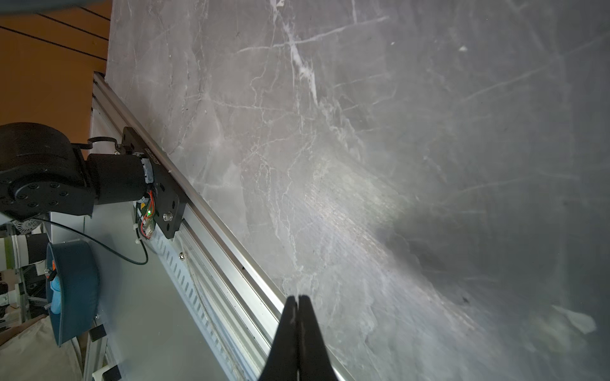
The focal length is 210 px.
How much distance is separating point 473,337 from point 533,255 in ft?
0.167

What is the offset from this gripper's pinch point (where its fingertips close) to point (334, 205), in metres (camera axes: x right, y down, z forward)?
(0.028, -0.036, 0.062)

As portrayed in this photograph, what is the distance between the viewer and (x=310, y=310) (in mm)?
82

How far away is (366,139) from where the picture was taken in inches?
5.54

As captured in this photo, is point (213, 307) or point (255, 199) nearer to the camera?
point (255, 199)

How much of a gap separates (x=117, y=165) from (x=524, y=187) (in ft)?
1.251

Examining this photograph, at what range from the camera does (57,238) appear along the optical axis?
0.548 m

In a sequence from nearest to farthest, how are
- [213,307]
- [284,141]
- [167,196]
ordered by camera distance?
[284,141] < [213,307] < [167,196]

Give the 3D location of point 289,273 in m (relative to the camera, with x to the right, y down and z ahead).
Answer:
(-0.007, 0.073, 0.185)

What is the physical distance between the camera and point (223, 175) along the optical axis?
22.8cm

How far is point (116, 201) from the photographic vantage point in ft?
0.925

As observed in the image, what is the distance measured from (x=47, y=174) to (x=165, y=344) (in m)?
0.275

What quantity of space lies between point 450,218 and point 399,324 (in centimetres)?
7.1

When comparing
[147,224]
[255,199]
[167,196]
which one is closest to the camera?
[255,199]

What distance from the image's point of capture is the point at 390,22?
0.129 metres

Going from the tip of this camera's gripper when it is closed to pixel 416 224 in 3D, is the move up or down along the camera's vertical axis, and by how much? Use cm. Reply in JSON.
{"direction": "up", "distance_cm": 2.8}

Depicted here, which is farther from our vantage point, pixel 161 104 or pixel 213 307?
pixel 161 104

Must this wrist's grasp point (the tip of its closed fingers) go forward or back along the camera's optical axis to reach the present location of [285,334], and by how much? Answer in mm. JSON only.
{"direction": "back", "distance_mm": 24}

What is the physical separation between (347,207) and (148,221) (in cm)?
32.3

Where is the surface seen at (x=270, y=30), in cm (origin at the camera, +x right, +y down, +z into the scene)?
(-2.3, -12.1, 18.0)

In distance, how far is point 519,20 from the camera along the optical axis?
0.098 metres

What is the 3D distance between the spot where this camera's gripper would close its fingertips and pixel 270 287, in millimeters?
116

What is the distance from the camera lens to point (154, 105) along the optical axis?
30.8 cm

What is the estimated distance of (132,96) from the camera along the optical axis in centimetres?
35.0

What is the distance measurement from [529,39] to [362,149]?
0.285 feet

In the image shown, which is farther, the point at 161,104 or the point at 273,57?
the point at 161,104

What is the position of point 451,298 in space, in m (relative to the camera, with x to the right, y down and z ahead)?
(0.086, 0.060, 0.119)
